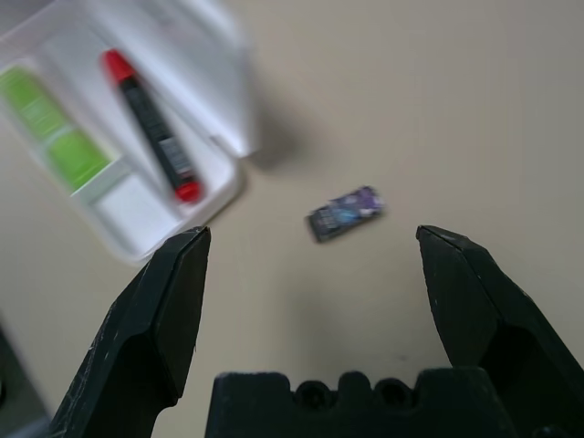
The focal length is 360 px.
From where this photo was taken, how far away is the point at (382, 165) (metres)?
It's about 0.222 m away.
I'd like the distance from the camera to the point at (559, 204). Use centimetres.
Roughly 20.5 cm.
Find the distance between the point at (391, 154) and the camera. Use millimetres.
It's about 223 mm away.
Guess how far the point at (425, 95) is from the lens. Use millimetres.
Roughly 232 mm.
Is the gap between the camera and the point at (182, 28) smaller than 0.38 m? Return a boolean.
true
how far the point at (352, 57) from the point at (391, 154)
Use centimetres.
Just about 7.6 cm.
